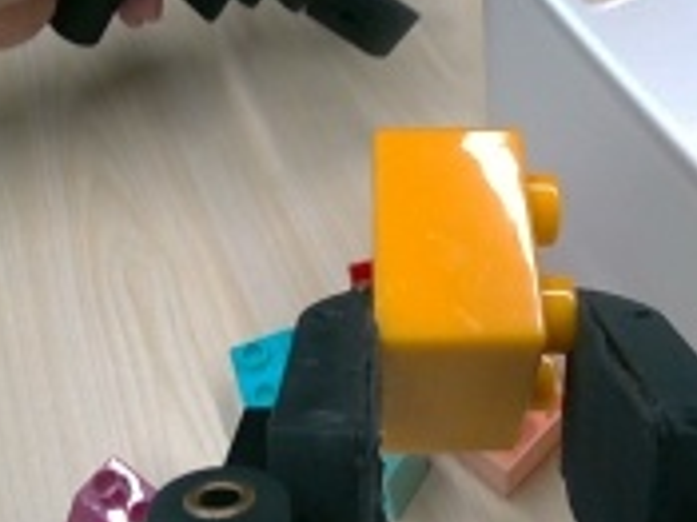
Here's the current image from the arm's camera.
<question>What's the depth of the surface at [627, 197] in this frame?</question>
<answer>~6.8 inches.</answer>
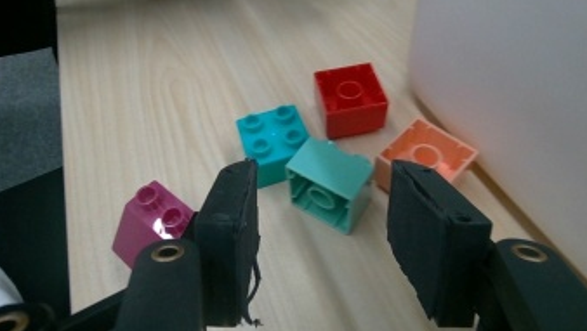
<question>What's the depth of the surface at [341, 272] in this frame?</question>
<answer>~6.3 inches.</answer>
